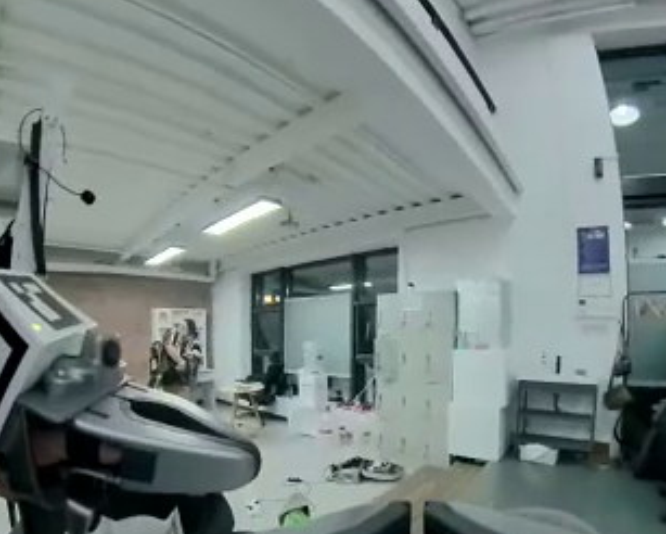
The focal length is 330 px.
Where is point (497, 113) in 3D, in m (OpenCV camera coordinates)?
(1.732, -1.810, 3.327)

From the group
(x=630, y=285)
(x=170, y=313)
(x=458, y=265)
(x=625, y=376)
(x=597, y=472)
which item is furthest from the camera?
(x=170, y=313)

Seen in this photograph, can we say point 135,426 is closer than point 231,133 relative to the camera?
Yes

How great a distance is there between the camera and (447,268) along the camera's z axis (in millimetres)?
3442

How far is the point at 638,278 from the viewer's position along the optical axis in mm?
2227

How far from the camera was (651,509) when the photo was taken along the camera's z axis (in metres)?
1.028

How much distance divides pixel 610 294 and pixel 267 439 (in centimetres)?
428.4

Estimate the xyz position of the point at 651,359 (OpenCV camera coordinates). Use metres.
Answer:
(2.806, 0.692, 1.934)

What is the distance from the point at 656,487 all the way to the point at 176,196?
16.934 feet

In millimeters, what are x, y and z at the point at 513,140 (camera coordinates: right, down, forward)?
(1835, -1458, 3163)

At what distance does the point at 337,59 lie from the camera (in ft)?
5.056

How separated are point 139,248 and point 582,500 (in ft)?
19.450

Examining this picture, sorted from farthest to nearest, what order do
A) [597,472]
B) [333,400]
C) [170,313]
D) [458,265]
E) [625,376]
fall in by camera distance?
[170,313], [333,400], [458,265], [625,376], [597,472]

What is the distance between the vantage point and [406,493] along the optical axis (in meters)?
2.144

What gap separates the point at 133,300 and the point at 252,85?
484.5 centimetres

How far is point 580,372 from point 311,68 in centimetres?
313.8

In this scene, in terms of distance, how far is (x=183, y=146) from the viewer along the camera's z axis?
269.3 centimetres

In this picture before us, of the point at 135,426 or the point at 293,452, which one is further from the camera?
the point at 293,452

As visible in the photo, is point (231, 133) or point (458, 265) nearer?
point (231, 133)

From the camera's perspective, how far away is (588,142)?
259.3 centimetres

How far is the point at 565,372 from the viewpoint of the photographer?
235.2cm

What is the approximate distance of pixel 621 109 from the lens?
2641 mm

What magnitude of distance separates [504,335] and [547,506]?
159.9cm
